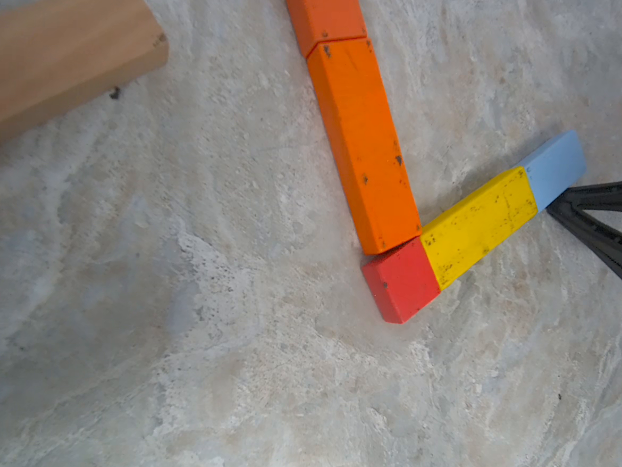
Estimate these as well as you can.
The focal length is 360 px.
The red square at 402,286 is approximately 1.3 inches in width.
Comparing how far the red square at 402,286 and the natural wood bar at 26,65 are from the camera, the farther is the red square.
